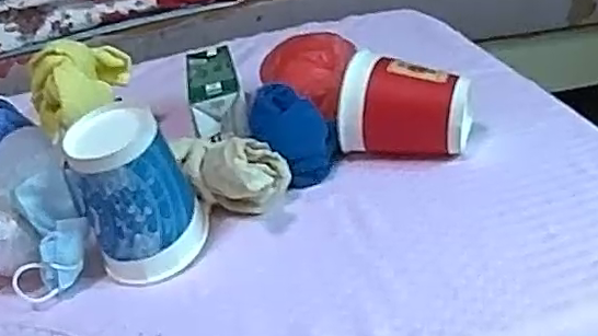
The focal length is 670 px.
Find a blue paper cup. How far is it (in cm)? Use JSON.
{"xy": [150, 227], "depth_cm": 35.2}
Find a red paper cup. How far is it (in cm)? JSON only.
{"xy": [400, 108], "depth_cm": 43.6}
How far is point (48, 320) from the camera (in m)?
0.341
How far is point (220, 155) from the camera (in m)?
0.396
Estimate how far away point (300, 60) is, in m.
0.516
